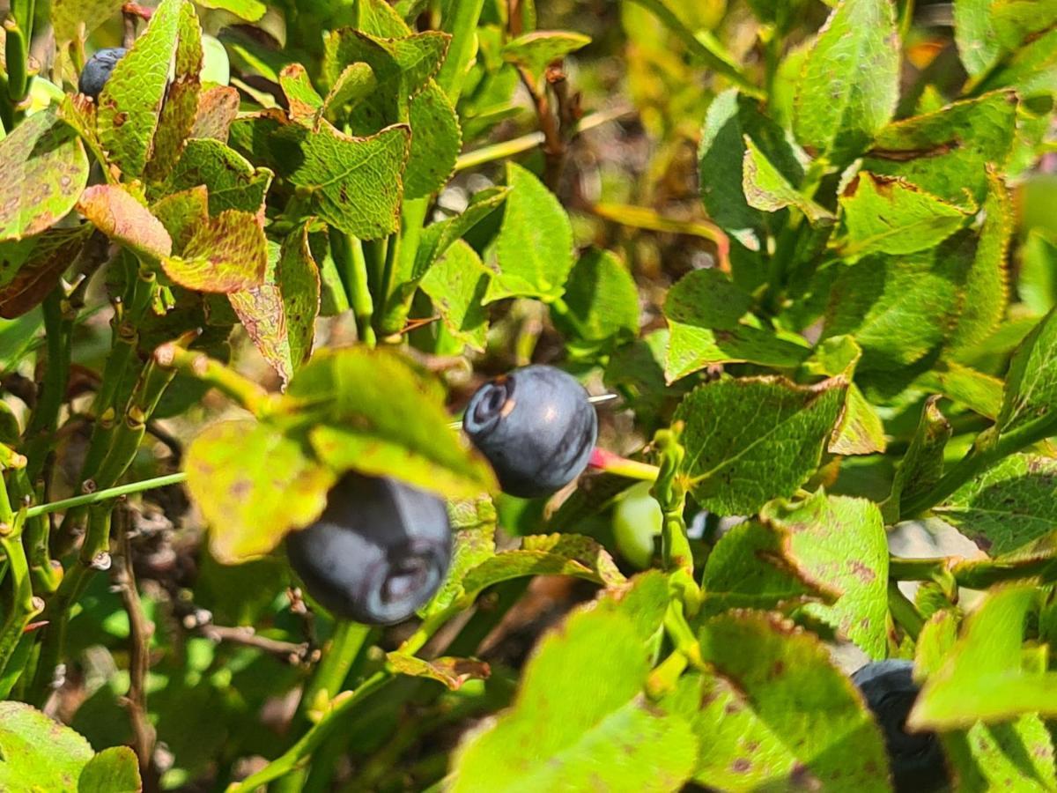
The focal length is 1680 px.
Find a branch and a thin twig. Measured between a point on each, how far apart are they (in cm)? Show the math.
Branch: pixel (255, 641), depth ≈ 12.6 cm
Thin twig: pixel (546, 129), depth ≈ 13.6 cm
Offset in the image plane ≈ 4.6 cm
Depth offset = 13.6 − 12.6 = 1.0 cm
Total distance = √(offset in the image plane² + depth offset²) = √(4.6² + 1.0²) = 4.7 cm
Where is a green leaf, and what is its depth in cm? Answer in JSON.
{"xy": [384, 421], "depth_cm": 6.9}
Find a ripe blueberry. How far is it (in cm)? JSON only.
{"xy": [373, 549], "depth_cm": 8.0}
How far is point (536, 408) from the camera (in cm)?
9.8
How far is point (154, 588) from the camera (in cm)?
13.2
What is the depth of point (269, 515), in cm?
7.0
